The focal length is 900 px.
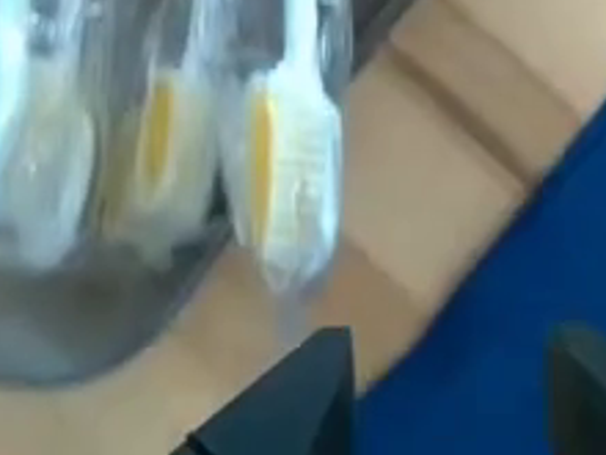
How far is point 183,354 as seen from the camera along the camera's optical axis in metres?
0.209

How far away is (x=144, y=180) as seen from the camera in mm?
167

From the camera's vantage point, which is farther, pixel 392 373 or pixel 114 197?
pixel 392 373

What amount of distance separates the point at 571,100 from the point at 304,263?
0.334ft

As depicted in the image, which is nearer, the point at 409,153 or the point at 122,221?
the point at 122,221

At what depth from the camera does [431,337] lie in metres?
0.208

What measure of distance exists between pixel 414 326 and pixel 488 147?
0.046 metres

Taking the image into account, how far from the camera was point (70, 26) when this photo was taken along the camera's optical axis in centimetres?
15.6

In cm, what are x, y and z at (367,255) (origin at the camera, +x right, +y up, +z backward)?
(1.5, -0.6, -21.0)

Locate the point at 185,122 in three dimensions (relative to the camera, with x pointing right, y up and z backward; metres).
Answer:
(-0.021, 0.019, -0.165)

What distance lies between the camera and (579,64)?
8.21 inches

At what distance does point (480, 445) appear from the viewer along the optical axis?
0.206 metres

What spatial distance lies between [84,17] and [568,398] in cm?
10.5

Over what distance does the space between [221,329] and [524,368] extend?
0.071m

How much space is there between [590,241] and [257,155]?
102 millimetres

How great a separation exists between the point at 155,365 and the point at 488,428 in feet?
0.256

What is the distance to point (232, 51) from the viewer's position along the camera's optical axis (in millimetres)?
153

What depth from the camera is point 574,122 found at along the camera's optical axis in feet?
0.685

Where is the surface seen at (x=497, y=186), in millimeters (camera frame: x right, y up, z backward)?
(46, 10, -209)

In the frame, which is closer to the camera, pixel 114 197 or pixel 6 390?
pixel 114 197

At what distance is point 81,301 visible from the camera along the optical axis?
8.23 inches
